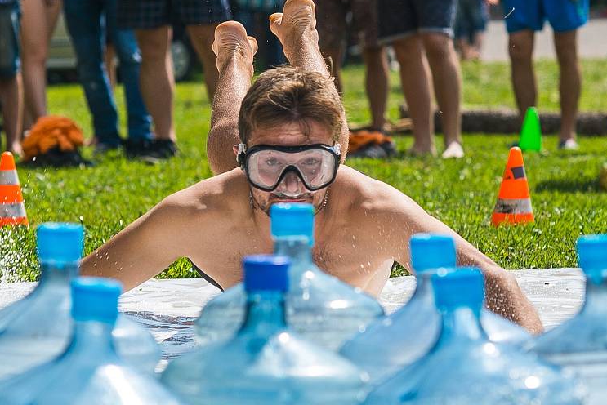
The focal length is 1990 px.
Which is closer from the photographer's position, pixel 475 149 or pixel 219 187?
pixel 219 187

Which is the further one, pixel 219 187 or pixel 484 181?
pixel 484 181

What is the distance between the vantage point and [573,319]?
3238mm

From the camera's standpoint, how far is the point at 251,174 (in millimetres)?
5238

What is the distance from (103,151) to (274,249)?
12243mm

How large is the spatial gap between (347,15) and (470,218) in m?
6.19

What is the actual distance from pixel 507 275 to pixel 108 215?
5.85m

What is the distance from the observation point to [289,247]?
3.51m

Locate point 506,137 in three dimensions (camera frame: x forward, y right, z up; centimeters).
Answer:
(1914, 196, 62)

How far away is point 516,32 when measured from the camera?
15123mm

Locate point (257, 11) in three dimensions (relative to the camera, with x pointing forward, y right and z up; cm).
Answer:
(1392, -32, 133)

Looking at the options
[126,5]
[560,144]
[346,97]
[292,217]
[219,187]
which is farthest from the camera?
[346,97]

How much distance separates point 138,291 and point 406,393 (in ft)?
18.3

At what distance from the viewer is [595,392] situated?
3.20 meters

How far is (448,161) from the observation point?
46.6 ft

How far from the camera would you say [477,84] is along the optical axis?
91.0 feet

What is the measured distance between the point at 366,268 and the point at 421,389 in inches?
142

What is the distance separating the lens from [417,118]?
1436 centimetres

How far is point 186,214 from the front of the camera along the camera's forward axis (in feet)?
20.4

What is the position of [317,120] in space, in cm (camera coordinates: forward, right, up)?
(527, 4, 22)

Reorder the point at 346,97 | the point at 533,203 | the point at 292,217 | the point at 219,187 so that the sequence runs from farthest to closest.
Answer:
the point at 346,97
the point at 533,203
the point at 219,187
the point at 292,217

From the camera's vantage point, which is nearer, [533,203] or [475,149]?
[533,203]

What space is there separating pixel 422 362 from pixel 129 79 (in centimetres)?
1223
